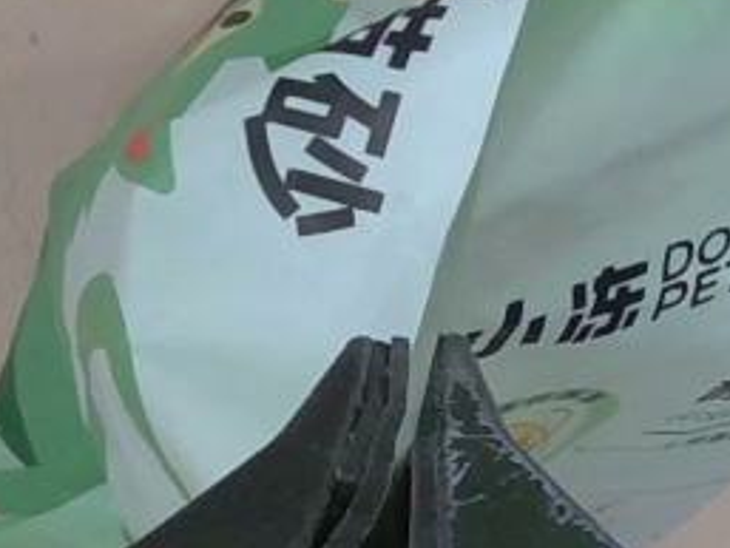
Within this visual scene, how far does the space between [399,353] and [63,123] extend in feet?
0.887

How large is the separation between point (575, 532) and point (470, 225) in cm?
7.0

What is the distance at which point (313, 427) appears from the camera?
0.111 meters

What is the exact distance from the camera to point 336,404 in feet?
0.382

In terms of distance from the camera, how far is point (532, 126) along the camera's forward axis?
14.5cm

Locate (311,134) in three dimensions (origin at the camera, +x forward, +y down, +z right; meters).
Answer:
(0.207, -0.024, -0.009)

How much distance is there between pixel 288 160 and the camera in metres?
0.208

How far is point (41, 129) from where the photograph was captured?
382mm

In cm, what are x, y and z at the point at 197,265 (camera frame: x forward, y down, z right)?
(21.1, -0.2, -2.8)

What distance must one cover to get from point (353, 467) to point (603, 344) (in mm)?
97

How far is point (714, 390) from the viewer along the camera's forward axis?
0.221m

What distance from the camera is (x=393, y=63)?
0.678 ft

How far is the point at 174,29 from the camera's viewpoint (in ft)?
1.300

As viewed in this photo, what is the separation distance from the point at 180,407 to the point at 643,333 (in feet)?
0.257

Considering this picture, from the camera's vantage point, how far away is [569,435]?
21.4 cm

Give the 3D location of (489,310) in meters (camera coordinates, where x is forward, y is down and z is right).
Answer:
(0.168, 0.005, 0.017)

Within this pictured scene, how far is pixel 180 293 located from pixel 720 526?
9.57 inches
